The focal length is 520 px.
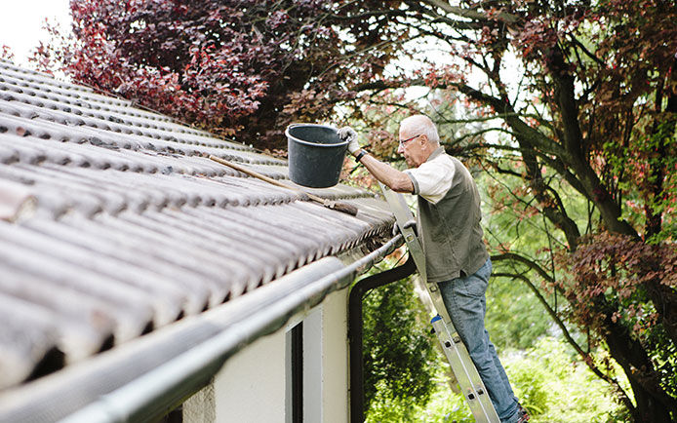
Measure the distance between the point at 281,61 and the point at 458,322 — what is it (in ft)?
13.7

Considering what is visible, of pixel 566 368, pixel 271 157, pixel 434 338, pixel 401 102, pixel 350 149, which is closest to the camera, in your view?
pixel 350 149

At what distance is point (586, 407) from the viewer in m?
10.2

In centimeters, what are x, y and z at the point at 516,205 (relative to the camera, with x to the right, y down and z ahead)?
(290, -10, 848)

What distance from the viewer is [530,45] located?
201 inches

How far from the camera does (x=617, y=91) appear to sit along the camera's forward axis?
217 inches

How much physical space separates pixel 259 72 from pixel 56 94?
276 cm

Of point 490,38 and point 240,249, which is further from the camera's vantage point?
point 490,38

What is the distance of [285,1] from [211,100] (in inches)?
66.4

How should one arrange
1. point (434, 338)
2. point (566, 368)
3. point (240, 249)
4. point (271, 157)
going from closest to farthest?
point (240, 249) → point (271, 157) → point (434, 338) → point (566, 368)

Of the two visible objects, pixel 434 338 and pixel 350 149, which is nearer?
pixel 350 149

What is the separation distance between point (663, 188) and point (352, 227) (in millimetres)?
4732

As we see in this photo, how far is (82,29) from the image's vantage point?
6.23 m

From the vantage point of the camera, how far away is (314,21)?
20.7 ft

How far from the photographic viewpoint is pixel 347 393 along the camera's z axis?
4.77 metres

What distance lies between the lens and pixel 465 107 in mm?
7812

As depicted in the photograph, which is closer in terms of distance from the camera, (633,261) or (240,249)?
(240,249)

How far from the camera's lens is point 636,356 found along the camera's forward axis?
22.0ft

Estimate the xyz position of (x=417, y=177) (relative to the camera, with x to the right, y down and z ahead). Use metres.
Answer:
(0.48, -0.21, 3.17)

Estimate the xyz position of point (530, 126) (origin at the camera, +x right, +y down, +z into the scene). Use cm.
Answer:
(255, -114, 691)

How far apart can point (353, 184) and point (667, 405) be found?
192 inches

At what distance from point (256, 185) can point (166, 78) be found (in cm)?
319

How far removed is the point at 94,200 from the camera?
1344mm
